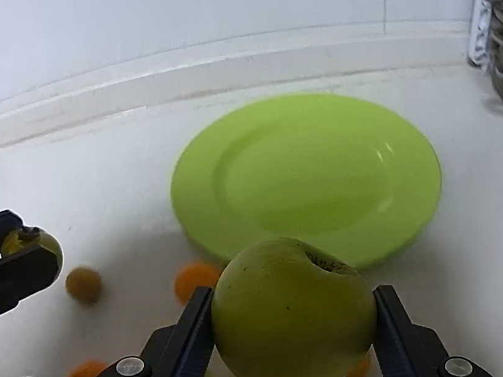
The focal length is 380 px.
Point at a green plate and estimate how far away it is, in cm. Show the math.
Location: (341, 175)
Opposite edges: (173, 172), (440, 185)
Apparent span = sqrt((440 - 173)^2 + (185 - 172)^2) = 267 px
Real span: about 21.8 cm
Depth = focal length * real span / apparent span = 380 * 21.8 / 267 = 31.0 cm
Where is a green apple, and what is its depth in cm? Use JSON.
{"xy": [293, 313], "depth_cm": 9.1}
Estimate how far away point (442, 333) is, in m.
0.21
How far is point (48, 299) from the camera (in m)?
0.24
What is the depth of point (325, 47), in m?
0.43
